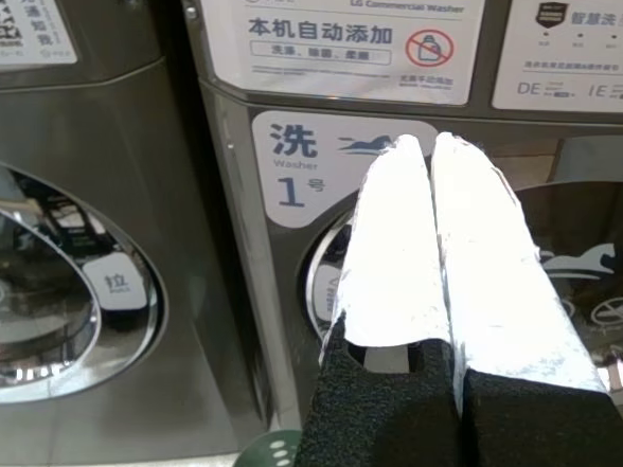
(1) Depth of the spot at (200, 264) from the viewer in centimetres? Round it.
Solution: approx. 81 cm
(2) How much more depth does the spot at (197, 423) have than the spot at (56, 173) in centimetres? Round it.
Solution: approx. 48 cm
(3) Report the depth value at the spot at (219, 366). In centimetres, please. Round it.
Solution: approx. 100 cm
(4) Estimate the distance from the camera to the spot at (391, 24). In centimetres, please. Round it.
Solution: approx. 46 cm
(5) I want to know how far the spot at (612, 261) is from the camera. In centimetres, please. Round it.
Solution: approx. 70 cm
